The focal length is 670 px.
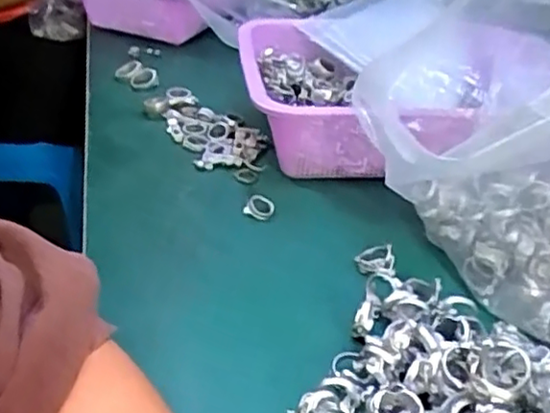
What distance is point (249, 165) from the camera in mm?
580

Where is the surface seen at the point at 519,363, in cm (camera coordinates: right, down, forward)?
(12.6, 8.1, 34.7)

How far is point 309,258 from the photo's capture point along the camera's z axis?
1.605 feet

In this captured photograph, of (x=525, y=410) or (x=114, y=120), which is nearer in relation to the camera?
(x=525, y=410)

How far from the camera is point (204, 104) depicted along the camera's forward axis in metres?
0.662

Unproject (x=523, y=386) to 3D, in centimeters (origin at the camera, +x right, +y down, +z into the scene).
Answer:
(12.4, 9.0, 33.5)

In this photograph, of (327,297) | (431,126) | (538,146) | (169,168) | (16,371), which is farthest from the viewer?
(169,168)

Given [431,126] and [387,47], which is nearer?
[431,126]

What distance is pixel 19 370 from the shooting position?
261 mm

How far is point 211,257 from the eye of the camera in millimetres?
487

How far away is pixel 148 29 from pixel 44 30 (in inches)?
12.27

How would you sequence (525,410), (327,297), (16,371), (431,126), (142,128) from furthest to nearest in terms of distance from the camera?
(142,128) → (431,126) → (327,297) → (525,410) → (16,371)

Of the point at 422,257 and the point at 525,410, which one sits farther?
the point at 422,257

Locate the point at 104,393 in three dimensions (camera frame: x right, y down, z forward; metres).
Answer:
(-0.074, 0.080, 0.285)

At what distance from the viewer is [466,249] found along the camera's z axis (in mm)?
484

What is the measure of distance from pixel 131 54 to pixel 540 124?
533 millimetres

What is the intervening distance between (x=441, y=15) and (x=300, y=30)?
0.440 ft

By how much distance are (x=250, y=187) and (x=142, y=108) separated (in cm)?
18.1

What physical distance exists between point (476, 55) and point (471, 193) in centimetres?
24.0

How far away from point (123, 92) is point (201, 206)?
236mm

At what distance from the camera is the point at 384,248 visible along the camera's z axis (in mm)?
475

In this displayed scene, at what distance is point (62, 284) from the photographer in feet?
0.970

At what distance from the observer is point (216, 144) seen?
1.996 feet
